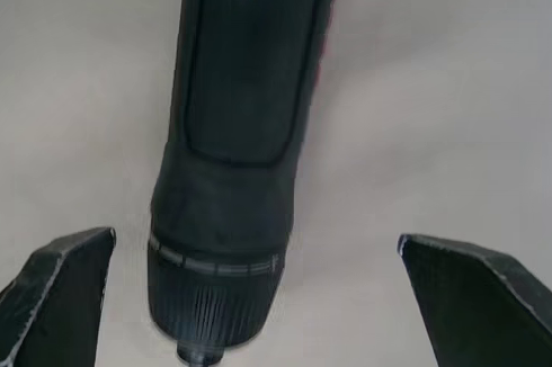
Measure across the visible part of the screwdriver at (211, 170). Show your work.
Actual size ≈ 3.5 cm
Edges: (161, 163), (295, 182)
Size in pixels = √((295 − 161)² + (182 − 163)²) = 135 px
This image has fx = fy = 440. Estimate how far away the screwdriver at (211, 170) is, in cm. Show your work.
Distance from the camera = focal length × actual size ÷ size in pixels = 440 × 3.5 ÷ 135 = 11.4 cm
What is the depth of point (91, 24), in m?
0.12
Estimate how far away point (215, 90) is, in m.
0.10
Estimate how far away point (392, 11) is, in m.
0.12
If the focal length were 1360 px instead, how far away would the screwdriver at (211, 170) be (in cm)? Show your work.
Distance from the camera = focal length × actual size ÷ size in pixels = 1360 × 3.5 ÷ 135 = 35.3 cm
